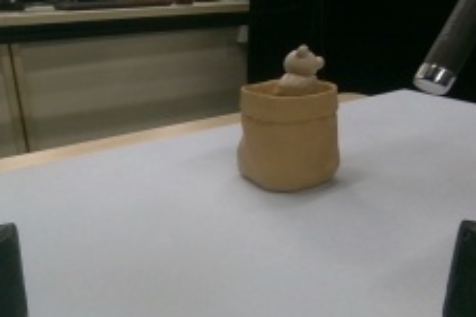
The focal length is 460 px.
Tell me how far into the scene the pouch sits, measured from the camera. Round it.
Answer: The camera sees the pouch at a depth of 14 inches.
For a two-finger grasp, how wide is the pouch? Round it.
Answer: To grasp the pouch, the gripper must open about 3 inches.
